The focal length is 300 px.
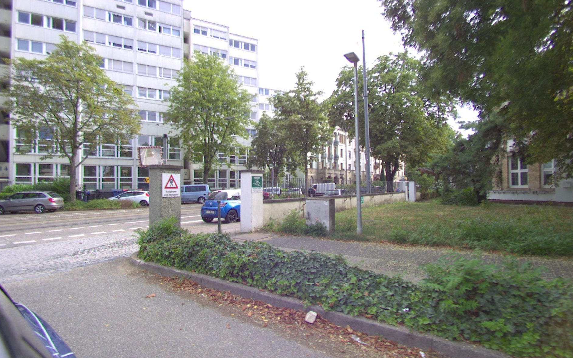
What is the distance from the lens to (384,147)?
27597 mm

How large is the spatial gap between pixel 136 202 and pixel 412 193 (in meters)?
23.7

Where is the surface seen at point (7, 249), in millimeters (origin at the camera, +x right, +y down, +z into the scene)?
(-7592, 1874, 8107)

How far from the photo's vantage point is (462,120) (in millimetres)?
18845

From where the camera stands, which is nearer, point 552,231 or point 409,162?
point 552,231

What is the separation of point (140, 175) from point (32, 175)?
466 inches

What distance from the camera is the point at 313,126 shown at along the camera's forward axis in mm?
20197

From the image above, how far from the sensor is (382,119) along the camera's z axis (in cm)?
3154

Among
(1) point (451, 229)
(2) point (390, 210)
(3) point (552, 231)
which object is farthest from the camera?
(2) point (390, 210)

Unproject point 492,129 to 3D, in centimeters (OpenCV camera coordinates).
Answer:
(1072, -248, 1589)

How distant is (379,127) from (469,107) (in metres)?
18.2

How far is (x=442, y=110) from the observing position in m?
32.2

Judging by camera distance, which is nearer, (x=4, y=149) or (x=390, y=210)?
(x=390, y=210)

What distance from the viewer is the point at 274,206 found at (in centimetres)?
1012

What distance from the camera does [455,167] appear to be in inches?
718

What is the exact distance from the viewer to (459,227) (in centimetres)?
865

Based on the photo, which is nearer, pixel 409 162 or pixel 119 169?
pixel 119 169

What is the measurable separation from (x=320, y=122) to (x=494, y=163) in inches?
386

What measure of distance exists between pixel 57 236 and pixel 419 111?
27.9m

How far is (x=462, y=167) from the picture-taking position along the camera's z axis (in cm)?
1793

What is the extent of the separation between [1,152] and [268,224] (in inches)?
1474

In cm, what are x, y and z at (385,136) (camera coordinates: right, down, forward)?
(943, -399, 2903)

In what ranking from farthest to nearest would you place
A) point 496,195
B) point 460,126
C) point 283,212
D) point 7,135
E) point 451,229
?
point 7,135 > point 496,195 > point 460,126 > point 283,212 > point 451,229
